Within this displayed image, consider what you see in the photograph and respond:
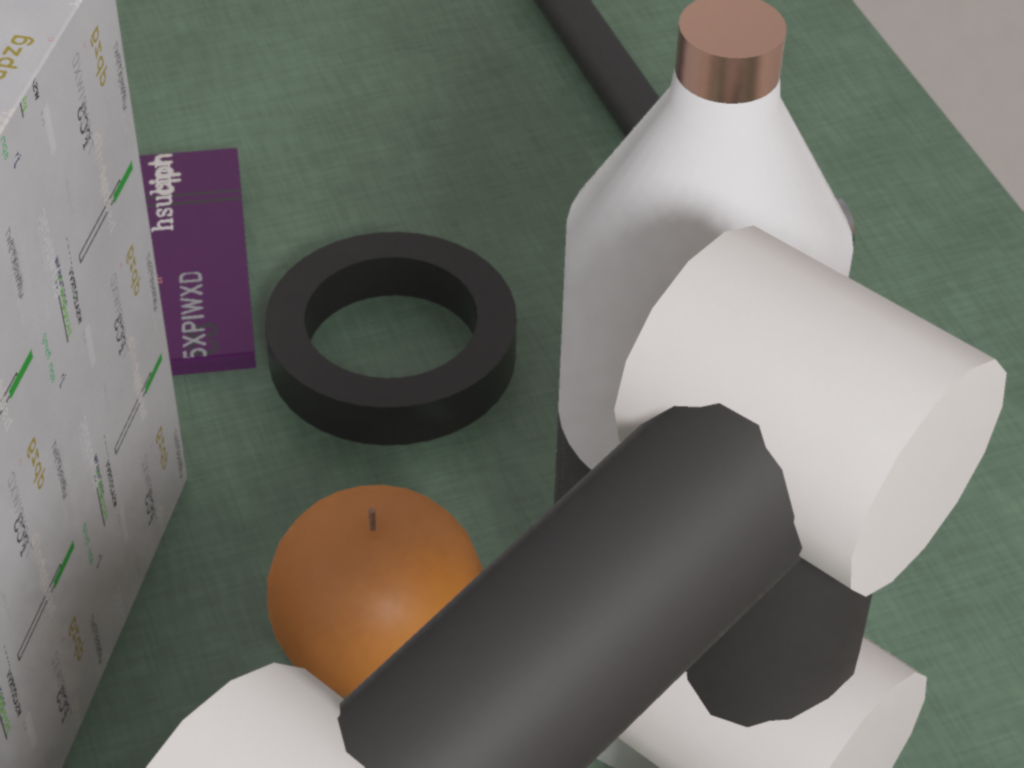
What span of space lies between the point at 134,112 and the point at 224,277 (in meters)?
0.14

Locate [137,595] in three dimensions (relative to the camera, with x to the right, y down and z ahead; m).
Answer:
(-0.150, 0.085, 0.824)

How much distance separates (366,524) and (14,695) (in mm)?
138

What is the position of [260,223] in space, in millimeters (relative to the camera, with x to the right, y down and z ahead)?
(-120, -77, 980)

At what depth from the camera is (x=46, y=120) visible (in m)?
0.65

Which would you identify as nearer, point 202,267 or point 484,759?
point 484,759

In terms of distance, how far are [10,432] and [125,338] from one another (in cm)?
10.4

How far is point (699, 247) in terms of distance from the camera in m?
0.59

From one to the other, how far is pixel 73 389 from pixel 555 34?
1.488ft

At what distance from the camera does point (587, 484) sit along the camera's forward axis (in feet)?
1.66

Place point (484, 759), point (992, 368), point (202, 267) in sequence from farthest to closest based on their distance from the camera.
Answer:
1. point (202, 267)
2. point (992, 368)
3. point (484, 759)

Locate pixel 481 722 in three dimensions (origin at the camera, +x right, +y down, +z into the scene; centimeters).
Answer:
(-0.7, 7.8, 47.4)

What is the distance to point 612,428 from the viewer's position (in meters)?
0.65

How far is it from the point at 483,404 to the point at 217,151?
211 mm

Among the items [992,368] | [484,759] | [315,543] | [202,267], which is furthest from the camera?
[202,267]

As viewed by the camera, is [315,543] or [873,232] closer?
[315,543]

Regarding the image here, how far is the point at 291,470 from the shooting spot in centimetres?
87.2

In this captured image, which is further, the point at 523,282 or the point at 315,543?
the point at 523,282

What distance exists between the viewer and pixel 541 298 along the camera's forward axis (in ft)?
3.11

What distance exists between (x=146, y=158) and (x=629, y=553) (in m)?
0.57

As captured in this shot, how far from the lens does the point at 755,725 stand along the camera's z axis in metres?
0.59

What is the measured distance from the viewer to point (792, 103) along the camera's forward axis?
1.05m

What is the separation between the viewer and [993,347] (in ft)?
3.05
